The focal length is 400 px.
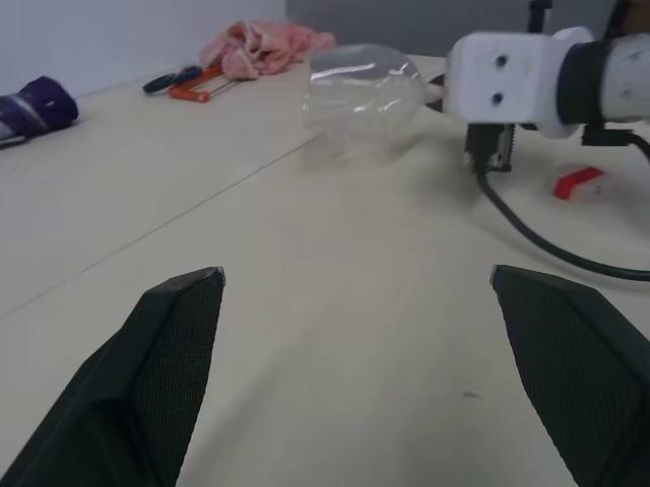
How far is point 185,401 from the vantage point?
0.076 meters

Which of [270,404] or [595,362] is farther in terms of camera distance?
[270,404]

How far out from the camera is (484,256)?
0.234m

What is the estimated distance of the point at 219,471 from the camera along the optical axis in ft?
0.481

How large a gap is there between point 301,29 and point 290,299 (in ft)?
1.888

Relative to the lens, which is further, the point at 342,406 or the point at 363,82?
the point at 363,82

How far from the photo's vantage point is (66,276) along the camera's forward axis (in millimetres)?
242

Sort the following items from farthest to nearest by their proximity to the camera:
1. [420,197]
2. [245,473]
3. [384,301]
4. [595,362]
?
[420,197]
[384,301]
[245,473]
[595,362]

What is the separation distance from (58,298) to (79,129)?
1.026ft

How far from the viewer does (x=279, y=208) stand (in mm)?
291

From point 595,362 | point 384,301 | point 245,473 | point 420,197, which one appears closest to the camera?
point 595,362

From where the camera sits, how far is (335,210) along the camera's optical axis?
0.285 m

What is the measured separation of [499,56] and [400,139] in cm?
16.8

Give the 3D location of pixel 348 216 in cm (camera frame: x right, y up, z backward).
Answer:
(1.6, 1.9, -27.6)

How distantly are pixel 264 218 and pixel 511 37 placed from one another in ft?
0.599

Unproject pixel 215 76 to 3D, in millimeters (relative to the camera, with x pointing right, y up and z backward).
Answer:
(-165, 253, -599)

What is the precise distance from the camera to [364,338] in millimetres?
192

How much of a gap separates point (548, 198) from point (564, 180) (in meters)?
0.015

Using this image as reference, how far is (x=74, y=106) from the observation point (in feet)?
1.512

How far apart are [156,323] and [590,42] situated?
0.882 feet

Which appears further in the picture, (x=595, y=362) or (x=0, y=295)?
(x=0, y=295)

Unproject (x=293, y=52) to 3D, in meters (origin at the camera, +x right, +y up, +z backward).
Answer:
(-0.052, 0.307, -0.636)

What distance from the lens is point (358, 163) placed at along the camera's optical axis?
1.121ft
